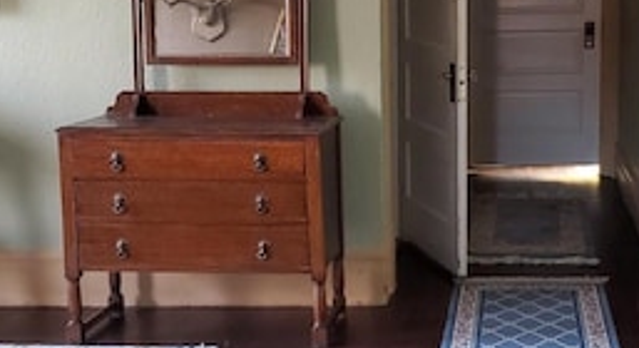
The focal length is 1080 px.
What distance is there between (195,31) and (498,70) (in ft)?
9.97

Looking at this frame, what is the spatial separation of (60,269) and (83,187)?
0.70 meters

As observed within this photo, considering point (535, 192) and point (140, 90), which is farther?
point (535, 192)

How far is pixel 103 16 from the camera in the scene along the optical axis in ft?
14.0

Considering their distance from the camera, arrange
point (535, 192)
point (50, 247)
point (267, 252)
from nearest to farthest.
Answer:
point (267, 252) → point (50, 247) → point (535, 192)

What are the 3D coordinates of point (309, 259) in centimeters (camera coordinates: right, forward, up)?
(-3, 380, -30)

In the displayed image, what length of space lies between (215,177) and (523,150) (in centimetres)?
347

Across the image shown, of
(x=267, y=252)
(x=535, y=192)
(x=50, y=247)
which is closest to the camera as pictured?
(x=267, y=252)

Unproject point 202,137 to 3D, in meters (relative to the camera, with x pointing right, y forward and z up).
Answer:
(-0.39, 3.77, 0.12)

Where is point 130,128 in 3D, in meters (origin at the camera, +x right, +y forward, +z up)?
(-0.65, 3.88, 0.16)

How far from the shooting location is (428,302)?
4280 millimetres

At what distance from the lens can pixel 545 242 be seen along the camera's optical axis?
508 cm

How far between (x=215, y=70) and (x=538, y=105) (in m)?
3.09

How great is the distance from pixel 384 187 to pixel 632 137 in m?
2.10

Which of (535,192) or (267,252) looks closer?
(267,252)

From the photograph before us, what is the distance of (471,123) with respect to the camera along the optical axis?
22.5 ft

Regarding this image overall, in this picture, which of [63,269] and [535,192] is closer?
[63,269]

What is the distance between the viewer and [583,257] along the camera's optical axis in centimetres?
481

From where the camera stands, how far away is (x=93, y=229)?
3935mm

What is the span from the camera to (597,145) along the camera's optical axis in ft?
22.1

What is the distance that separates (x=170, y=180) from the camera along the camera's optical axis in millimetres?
3839

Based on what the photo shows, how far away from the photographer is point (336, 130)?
4.09 m

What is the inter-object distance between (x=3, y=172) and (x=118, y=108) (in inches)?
23.2
